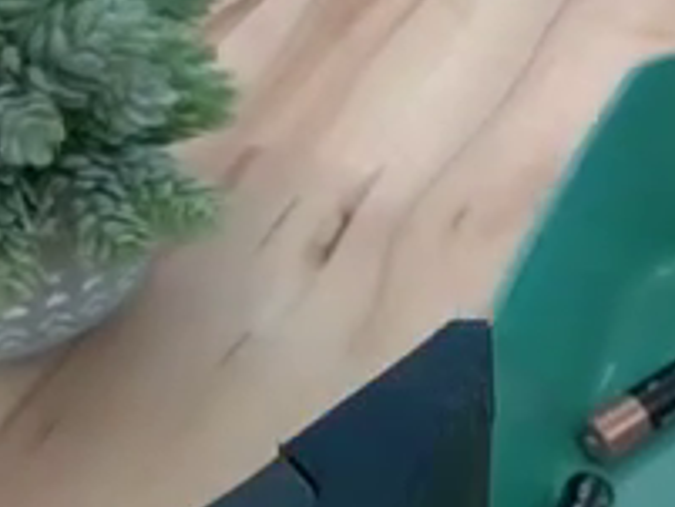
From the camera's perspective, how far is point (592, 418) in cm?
29.6

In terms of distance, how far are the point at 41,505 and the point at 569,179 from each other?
6.30 inches

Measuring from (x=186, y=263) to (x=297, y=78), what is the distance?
114mm

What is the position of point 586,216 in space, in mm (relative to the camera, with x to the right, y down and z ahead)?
(68, -10, 290)

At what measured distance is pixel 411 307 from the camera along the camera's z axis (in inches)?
13.93

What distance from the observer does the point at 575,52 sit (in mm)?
469

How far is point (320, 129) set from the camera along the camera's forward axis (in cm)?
42.6

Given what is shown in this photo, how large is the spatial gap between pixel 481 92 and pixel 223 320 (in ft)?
0.519

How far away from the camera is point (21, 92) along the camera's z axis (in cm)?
26.2

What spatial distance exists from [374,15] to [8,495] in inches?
10.68

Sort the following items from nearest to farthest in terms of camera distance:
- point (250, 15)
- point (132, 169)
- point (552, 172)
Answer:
point (132, 169), point (552, 172), point (250, 15)

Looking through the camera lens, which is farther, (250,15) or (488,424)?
(250,15)

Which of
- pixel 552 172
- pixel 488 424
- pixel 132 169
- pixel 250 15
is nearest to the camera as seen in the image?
pixel 488 424

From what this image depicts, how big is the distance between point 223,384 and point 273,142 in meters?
0.120

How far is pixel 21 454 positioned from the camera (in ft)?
1.039

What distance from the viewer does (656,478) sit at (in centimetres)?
29.5

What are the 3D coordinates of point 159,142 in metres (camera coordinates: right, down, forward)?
(-0.045, -0.030, 0.303)

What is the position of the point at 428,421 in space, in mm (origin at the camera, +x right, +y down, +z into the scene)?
(7, 12, 82)

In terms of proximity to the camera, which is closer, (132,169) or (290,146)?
(132,169)

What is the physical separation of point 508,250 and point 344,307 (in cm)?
6.2

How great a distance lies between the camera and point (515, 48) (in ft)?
1.545

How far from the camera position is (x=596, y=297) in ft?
1.042
